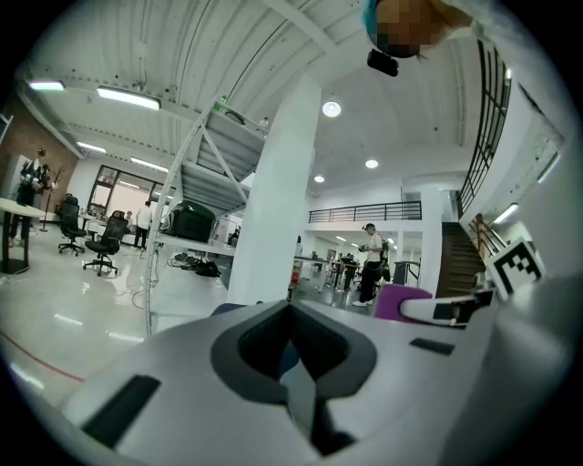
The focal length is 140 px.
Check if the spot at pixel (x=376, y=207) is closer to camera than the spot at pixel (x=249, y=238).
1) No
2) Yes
1) No
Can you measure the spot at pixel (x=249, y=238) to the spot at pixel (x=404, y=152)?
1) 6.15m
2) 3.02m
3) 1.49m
1) 6.15m
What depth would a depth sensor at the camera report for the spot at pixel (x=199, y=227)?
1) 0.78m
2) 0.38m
1) 0.78m
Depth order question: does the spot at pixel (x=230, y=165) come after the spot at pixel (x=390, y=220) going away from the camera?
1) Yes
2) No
2) No
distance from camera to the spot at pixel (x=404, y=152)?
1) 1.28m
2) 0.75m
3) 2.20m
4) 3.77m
4) 3.77m
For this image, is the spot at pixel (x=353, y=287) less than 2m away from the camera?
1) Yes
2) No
2) No
